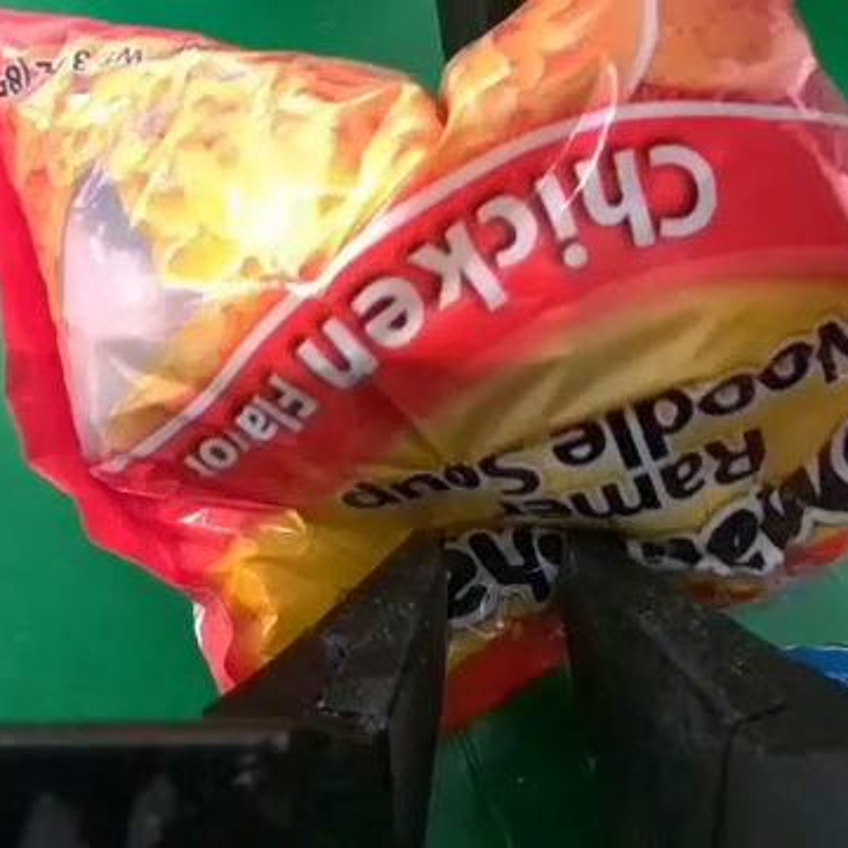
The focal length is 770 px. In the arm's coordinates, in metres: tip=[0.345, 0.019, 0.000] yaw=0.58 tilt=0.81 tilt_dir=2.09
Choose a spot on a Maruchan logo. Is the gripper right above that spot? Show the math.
Maruchan logo: pixel (500, 575)
Going straight down, the gripper lands at: (505, 564)
Offset right in the picture ≈ -0.003 m
Offset up in the picture ≈ -0.004 m
Picture right, in the arm's axes = (cos(yaw), sin(yaw)) = (cos(0.58), sin(0.58)) = (0.836, 0.548)
Picture up, in the arm's axes = (-sin(yaw), cos(yaw)) = (-0.548, 0.836)
Move = offset right × picture right + offset up × picture up = -0.003 × (0.836, 0.548) + (-0.004) × (-0.548, 0.836) = (0.000, -0.005) m
Goal = tip + move = (0.345, 0.019) + (0.000, -0.005) = (0.345, 0.014) m
Distance to move = √(0.000² + (-0.005)²) = 0.005 m
Lined up (within 0.02 m)? 0.005 < 0.02, so yes
